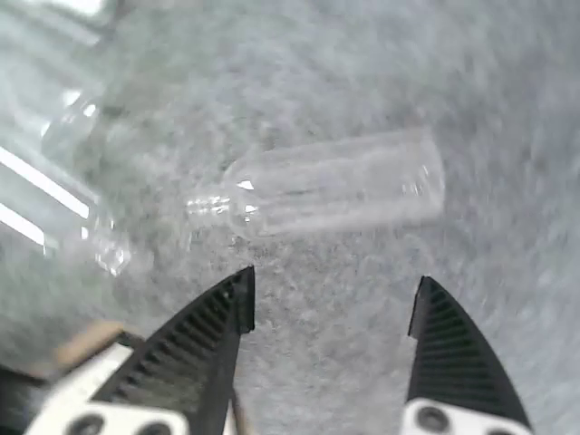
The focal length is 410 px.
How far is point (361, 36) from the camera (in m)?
0.195
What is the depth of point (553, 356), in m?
0.250
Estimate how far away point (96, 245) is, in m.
0.215
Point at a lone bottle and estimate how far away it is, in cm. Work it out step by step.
Pixel: (334, 189)
Edges: (186, 205), (443, 171)
Apparent span = sqrt((443 - 186)^2 + (205 - 171)^2) = 259 px
Actual span: about 13.6 cm
Depth = focal length * actual span / apparent span = 410 * 13.6 / 259 = 21.5 cm
